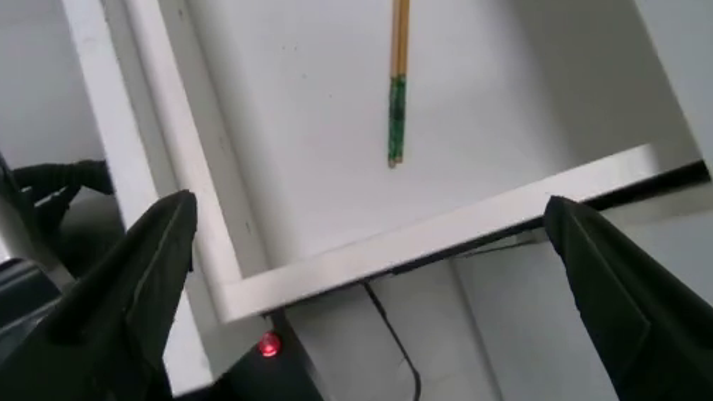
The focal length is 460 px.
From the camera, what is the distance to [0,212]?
270mm

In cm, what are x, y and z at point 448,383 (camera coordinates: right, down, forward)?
(14.3, 28.6, 72.1)

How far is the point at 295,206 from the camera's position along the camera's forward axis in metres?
0.38

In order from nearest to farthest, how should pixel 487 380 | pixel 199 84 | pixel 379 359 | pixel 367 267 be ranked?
pixel 367 267 < pixel 199 84 < pixel 379 359 < pixel 487 380

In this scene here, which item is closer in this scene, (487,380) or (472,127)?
(472,127)

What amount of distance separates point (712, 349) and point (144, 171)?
21.7 centimetres

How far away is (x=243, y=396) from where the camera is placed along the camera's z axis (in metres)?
0.51

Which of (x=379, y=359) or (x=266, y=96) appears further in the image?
(x=379, y=359)

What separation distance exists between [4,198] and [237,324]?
170mm

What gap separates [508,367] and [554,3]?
38.3 centimetres

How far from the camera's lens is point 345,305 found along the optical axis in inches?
20.17

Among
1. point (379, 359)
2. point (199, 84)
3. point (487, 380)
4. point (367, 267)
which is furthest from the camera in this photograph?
point (487, 380)

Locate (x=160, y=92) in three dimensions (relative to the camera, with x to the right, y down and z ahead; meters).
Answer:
(-0.113, -0.062, 0.264)

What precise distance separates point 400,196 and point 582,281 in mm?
278

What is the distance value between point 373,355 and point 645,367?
0.44 metres

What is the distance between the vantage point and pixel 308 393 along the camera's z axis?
0.49 m

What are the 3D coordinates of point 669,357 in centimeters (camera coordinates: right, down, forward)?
(5.3, 2.7, 7.9)

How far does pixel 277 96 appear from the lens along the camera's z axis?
1.309 ft

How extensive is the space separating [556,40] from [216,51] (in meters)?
0.30

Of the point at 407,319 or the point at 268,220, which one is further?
the point at 407,319

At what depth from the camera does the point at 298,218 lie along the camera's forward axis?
379 mm

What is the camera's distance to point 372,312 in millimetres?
512

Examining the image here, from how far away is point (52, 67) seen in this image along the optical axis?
2.669ft
